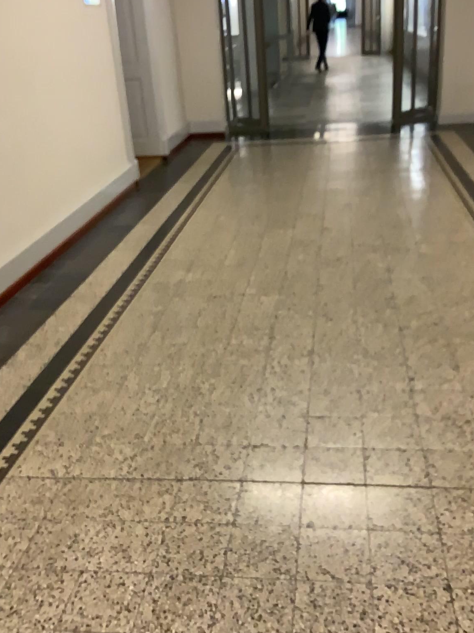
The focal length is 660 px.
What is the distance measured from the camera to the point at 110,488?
87.0 inches

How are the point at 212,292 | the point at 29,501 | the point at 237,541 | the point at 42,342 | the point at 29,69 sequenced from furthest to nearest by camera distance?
1. the point at 29,69
2. the point at 212,292
3. the point at 42,342
4. the point at 29,501
5. the point at 237,541

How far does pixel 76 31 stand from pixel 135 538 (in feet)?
13.6

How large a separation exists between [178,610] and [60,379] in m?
1.43

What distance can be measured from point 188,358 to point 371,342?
2.76ft

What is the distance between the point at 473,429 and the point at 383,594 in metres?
0.85

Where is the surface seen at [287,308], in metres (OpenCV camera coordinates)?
(0.26, -0.04, 3.45)

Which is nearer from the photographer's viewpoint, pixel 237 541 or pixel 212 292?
pixel 237 541

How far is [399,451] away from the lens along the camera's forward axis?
7.46 feet

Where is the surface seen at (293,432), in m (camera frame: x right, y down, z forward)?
(0.21, 0.42, 2.42)

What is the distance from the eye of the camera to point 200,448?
238 centimetres

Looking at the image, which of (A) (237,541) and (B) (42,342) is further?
(B) (42,342)

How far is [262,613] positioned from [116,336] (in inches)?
72.7

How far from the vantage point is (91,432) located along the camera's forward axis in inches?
99.5

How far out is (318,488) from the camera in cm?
213

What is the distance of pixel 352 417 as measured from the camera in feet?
8.16

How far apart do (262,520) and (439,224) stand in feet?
10.1

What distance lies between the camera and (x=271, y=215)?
195 inches

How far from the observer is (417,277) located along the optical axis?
3718mm

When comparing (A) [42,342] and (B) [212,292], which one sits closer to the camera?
(A) [42,342]

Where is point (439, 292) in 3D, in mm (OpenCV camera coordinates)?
(1075, -124, 3506)

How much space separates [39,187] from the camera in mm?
4248

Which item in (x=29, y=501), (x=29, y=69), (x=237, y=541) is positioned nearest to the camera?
(x=237, y=541)
